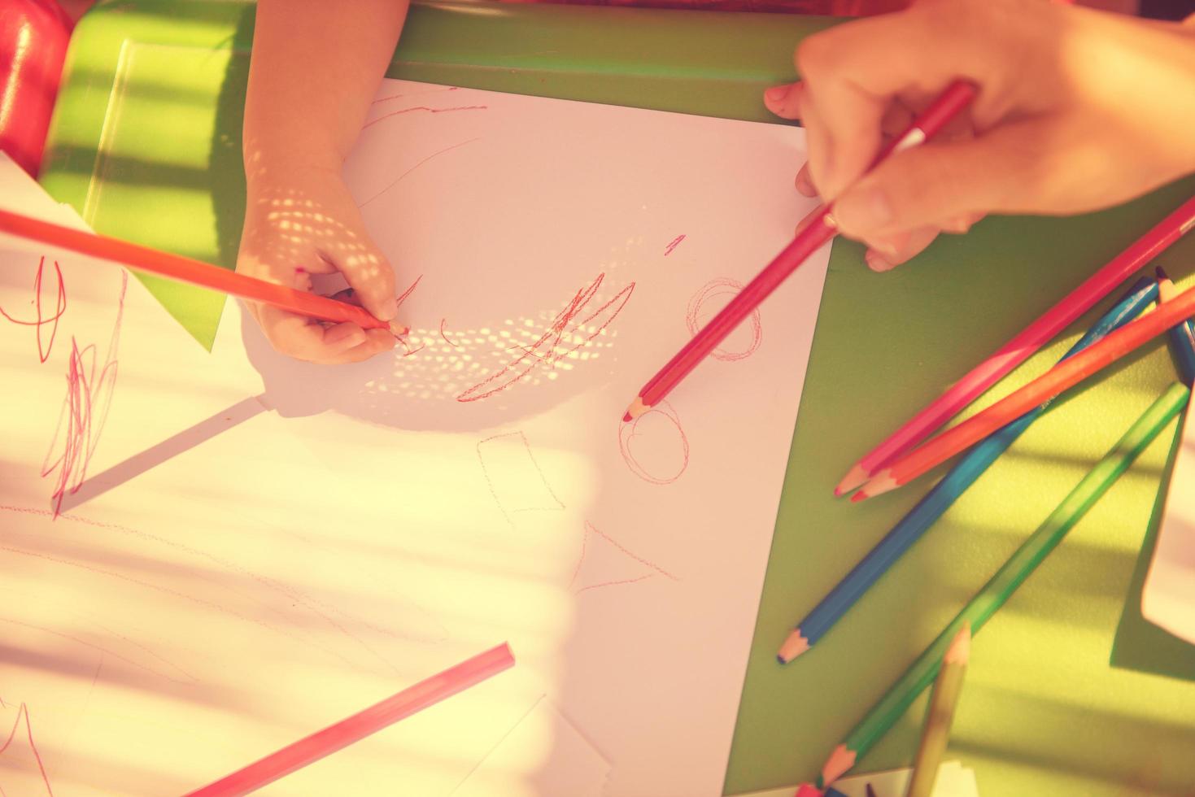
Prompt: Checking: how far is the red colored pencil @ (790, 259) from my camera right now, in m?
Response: 0.300 metres.

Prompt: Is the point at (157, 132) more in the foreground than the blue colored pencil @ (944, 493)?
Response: no

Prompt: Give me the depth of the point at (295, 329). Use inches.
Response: The point at (295, 329) sits about 13.9 inches away.

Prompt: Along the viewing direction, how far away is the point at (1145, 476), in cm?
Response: Around 32.5 centimetres.

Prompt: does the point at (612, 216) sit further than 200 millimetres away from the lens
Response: yes

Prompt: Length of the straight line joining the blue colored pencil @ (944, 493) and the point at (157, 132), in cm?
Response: That's roughly 33.5 centimetres.

